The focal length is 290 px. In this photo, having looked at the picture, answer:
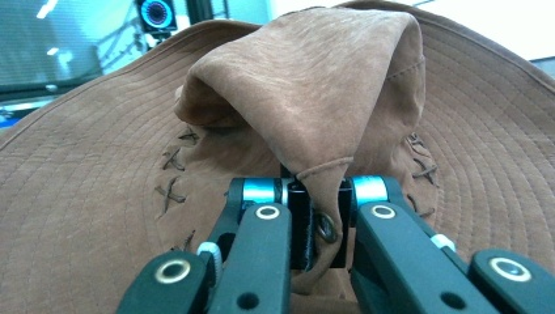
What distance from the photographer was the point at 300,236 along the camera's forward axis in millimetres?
91

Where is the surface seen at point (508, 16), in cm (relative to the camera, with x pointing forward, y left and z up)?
(124.5, -101.8, 61.8)

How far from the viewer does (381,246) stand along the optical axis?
0.062 meters

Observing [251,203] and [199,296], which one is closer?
[199,296]

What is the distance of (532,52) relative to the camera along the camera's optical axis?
1.243m

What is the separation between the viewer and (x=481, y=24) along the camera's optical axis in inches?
51.06

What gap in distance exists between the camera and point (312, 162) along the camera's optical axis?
8.4 cm

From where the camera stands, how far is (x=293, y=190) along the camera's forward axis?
0.089 meters

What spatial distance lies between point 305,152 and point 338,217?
0.022 m

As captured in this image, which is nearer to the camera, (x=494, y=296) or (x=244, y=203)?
(x=494, y=296)

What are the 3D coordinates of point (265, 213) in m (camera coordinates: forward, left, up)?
(0.074, 0.003, -0.015)

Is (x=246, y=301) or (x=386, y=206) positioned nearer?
(x=246, y=301)

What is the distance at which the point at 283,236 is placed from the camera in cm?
6.5

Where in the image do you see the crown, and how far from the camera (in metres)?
(317, 226), 0.089 metres

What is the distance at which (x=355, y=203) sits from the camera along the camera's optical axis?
0.085 meters

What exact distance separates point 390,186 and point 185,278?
2.52 inches
